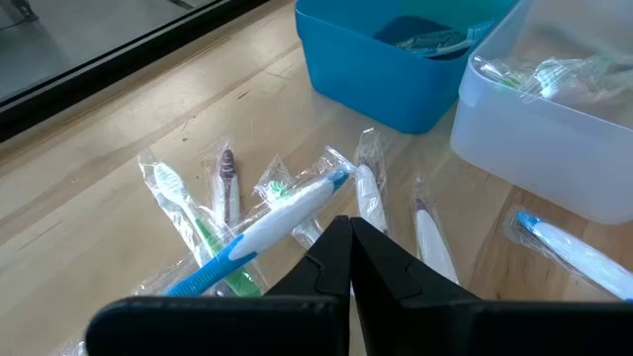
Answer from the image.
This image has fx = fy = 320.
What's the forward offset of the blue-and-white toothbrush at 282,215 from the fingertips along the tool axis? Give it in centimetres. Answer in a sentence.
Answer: Measured along the approach axis, the fingertips are short of the blue-and-white toothbrush at 282,215 by 4.3 cm.
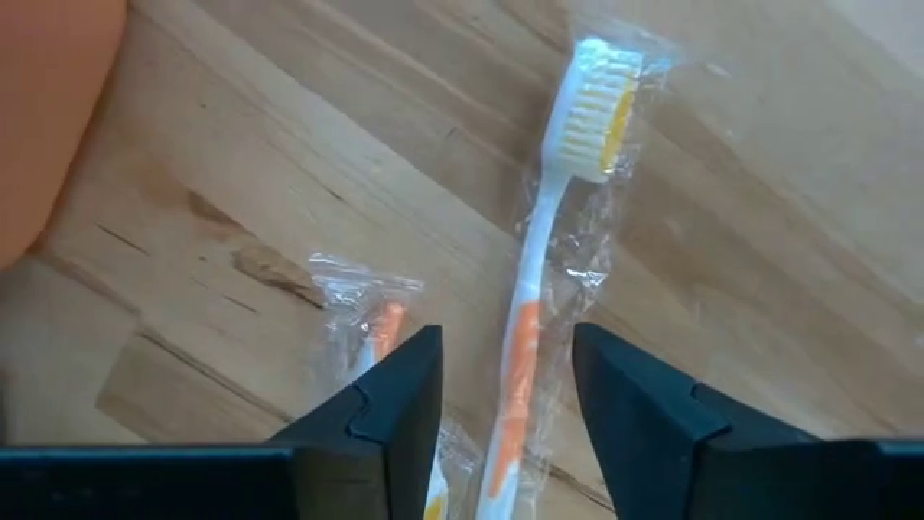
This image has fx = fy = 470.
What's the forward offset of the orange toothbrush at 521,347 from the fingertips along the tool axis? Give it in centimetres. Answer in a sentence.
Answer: Measured along the approach axis, the fingertips are short of the orange toothbrush at 521,347 by 2.0 cm.
